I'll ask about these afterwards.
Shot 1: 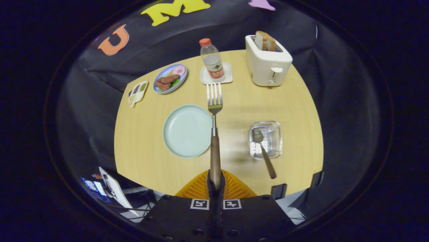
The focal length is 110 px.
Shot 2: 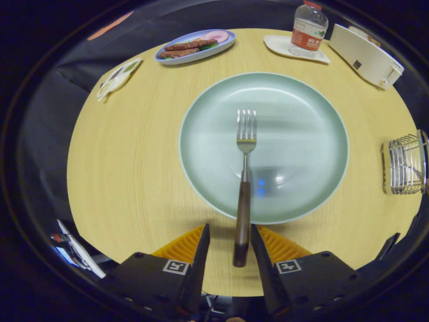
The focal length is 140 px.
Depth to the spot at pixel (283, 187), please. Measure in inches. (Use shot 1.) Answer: 9.6
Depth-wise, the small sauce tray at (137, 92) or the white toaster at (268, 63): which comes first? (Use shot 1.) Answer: white toaster
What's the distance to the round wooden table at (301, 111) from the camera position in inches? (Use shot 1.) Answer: 12.7
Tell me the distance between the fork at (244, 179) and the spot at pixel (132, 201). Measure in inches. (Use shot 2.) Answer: 7.1
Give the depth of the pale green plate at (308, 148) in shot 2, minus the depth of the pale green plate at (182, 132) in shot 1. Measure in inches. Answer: -9.1
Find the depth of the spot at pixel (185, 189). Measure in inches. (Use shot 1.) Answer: 3.2
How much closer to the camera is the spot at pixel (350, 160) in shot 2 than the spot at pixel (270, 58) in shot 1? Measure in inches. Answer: 3.8
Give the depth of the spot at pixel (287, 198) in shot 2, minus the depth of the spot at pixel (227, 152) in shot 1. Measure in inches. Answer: -7.6
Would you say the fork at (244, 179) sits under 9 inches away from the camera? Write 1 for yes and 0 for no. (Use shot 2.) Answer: 1
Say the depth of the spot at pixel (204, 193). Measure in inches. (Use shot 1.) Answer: 3.1
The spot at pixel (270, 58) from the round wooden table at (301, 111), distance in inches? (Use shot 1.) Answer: 10.1
